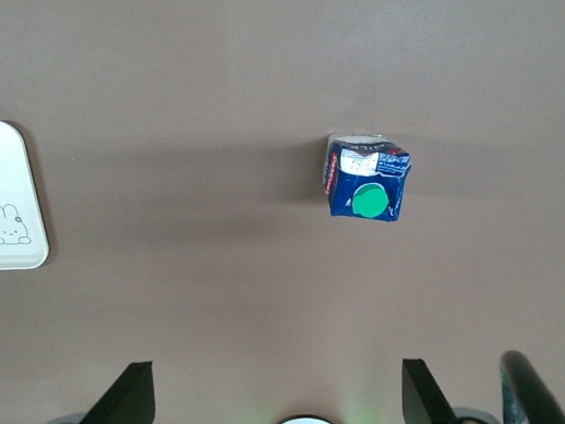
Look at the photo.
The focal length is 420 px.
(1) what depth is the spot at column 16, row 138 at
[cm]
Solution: 60.0 cm
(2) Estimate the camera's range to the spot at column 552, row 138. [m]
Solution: 0.552 m
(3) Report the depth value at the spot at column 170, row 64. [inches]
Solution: 22.1 in
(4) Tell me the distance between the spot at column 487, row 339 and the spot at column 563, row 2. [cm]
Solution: 48.8 cm
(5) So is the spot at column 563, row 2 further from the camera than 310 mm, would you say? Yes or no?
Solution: yes
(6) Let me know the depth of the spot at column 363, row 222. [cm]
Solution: 60.8 cm
